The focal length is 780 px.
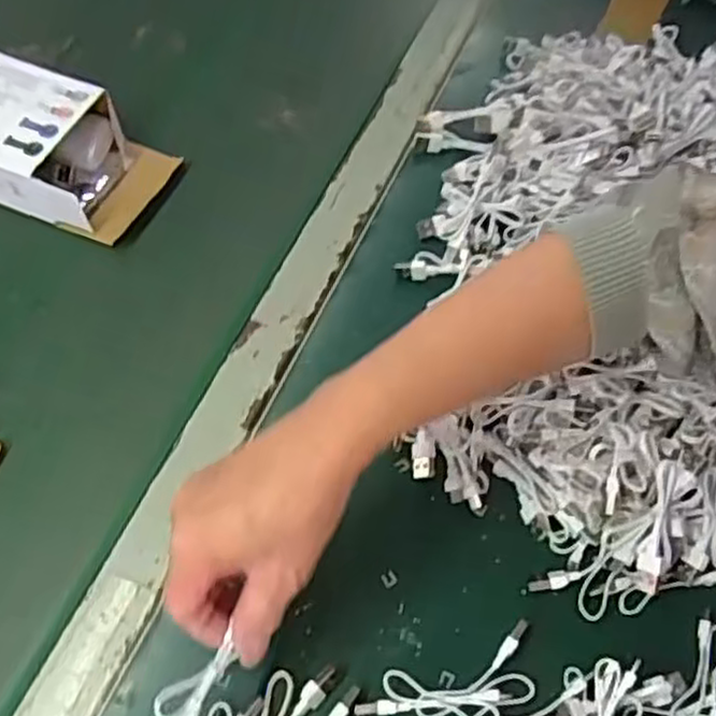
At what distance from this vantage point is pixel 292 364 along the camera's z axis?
0.526 m

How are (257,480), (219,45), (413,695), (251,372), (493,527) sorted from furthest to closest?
(219,45)
(251,372)
(493,527)
(413,695)
(257,480)

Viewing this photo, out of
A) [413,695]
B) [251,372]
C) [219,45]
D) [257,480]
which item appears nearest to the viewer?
[257,480]

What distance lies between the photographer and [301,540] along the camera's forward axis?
0.351 meters

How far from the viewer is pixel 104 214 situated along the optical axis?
58.8cm

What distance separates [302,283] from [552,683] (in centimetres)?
30.3

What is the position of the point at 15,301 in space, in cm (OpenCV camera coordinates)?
(-24.7, -4.0, 57.2)

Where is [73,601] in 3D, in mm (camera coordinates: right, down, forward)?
(-168, 146, 467)

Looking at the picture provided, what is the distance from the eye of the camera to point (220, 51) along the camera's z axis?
0.958 metres

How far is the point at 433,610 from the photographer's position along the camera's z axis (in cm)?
44.5

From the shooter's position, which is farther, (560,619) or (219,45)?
(219,45)

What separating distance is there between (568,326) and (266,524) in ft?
0.555

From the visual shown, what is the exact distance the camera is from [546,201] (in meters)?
0.539

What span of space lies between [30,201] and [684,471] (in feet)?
1.557

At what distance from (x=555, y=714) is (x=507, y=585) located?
0.239ft

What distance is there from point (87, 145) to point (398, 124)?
240 millimetres

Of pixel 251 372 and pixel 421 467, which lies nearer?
pixel 421 467

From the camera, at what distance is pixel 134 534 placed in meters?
0.466

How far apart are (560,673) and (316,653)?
0.136 meters

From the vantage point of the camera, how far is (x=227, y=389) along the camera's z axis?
51.2 centimetres

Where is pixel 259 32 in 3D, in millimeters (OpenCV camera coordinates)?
(-115, -385, 926)

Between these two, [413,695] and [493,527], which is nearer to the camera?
[413,695]

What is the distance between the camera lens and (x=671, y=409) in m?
0.450
